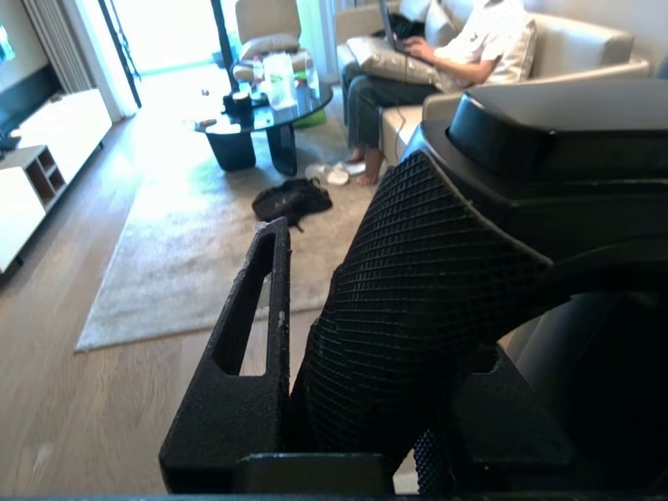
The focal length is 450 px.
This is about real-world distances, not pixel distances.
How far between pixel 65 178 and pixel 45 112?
2.987 feet

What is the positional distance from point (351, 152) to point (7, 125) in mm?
2392

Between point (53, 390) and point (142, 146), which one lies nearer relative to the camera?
point (53, 390)

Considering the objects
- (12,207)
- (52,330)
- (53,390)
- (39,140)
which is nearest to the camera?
(53,390)

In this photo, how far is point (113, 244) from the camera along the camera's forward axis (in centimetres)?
231.3

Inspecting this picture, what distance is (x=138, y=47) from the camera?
420.8cm

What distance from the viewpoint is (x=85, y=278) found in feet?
6.877

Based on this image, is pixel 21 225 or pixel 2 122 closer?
pixel 21 225

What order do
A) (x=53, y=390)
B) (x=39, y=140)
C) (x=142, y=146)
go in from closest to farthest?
(x=53, y=390)
(x=39, y=140)
(x=142, y=146)

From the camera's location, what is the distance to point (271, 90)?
260.8 cm

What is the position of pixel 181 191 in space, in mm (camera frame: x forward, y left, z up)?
(2718, 929, 363)

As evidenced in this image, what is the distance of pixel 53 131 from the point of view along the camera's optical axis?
284.1 cm

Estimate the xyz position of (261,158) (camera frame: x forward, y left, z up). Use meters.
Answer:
(2.978, 0.477, 0.612)

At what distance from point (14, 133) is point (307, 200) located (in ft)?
6.851

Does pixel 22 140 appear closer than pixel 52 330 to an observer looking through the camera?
No

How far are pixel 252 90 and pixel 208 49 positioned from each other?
2035 millimetres

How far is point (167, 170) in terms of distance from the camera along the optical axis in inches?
117.81

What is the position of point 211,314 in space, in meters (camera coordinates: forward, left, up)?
(1.836, 0.503, -0.260)

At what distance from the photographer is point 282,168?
2747 millimetres

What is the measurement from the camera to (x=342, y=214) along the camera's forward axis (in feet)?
7.780

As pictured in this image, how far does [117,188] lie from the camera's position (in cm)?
285.4

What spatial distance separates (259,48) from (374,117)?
50.44 inches

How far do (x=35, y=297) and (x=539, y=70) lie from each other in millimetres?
2472
